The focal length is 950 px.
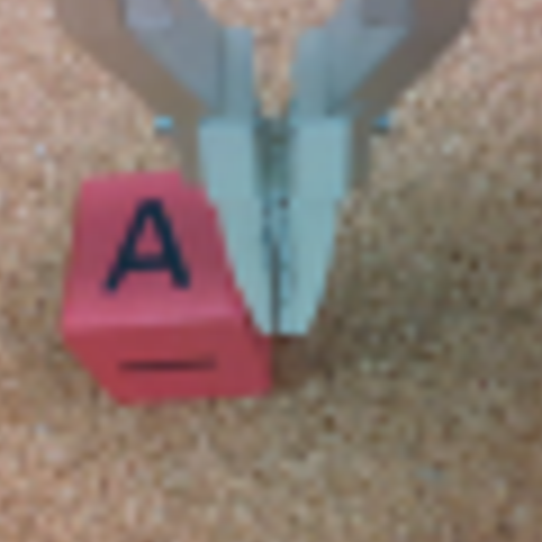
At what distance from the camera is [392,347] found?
202 mm

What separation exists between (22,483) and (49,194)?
7.6 cm

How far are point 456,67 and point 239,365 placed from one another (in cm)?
10.1

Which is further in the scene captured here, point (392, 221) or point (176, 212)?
point (392, 221)

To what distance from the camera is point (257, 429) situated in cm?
19.8

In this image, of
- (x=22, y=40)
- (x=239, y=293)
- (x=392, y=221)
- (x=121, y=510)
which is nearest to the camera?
(x=239, y=293)

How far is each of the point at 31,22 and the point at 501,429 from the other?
177 mm

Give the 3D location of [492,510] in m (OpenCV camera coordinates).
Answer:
(0.042, 0.046, 0.181)

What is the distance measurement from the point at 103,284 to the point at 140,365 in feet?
0.065

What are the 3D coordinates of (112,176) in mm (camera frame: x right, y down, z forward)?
(-32, -19, 193)

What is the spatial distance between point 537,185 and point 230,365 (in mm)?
84

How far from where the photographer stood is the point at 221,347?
183mm

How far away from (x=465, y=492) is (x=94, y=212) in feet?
0.298

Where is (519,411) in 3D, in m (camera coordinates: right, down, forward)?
(0.050, 0.028, 0.190)

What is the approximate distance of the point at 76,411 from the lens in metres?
0.208

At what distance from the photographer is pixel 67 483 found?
200 mm

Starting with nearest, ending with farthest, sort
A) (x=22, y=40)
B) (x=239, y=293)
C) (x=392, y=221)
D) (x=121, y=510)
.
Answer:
(x=239, y=293), (x=121, y=510), (x=392, y=221), (x=22, y=40)

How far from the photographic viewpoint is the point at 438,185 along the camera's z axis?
221 millimetres

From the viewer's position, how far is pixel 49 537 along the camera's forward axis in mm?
195

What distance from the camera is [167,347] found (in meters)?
0.183

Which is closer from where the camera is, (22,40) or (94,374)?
(94,374)

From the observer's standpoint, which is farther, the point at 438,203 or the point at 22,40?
the point at 22,40

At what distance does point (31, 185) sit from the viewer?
0.245m
